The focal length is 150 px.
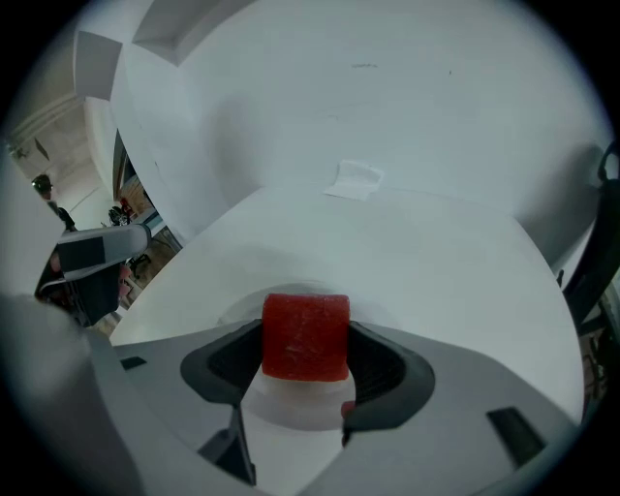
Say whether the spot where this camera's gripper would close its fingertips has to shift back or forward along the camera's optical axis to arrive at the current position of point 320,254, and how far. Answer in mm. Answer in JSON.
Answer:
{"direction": "forward", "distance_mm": 106}

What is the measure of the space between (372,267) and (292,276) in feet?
0.349

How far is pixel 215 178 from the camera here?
0.508 metres

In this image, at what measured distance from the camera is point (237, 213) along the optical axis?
1.161 feet

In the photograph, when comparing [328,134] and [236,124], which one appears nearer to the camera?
[328,134]

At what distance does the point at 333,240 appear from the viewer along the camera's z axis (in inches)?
9.02

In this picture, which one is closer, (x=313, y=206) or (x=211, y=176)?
(x=313, y=206)

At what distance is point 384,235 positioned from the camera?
21.9 centimetres

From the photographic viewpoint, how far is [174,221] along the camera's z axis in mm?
505

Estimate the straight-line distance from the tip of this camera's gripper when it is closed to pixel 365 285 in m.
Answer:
0.096

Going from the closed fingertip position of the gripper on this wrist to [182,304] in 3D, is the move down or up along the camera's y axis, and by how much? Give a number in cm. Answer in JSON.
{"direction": "down", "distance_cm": 3.2}

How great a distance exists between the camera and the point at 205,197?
0.500m

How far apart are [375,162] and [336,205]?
0.146 m

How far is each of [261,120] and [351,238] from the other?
391 millimetres

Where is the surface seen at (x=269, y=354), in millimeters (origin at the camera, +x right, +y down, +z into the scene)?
(-31, 82, 97)

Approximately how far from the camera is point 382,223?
24.0 centimetres

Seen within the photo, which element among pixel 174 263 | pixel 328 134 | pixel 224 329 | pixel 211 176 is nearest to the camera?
pixel 224 329

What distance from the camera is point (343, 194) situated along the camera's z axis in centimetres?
32.7

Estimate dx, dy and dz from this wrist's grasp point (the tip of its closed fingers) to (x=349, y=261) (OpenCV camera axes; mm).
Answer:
(61, -35, 89)

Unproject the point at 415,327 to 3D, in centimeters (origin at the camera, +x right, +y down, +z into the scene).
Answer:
(10.8, 8.2, 12.0)

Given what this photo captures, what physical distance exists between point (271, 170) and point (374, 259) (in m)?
0.394

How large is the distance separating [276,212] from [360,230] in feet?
0.620

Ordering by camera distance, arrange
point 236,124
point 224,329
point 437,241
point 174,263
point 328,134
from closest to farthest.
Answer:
point 224,329
point 437,241
point 174,263
point 328,134
point 236,124

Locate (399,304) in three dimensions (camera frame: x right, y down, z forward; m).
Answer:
(0.100, 0.063, 0.141)

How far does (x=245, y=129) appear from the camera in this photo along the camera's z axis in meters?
0.337

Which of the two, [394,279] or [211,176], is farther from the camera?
[211,176]

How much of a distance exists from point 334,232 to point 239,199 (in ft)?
1.549
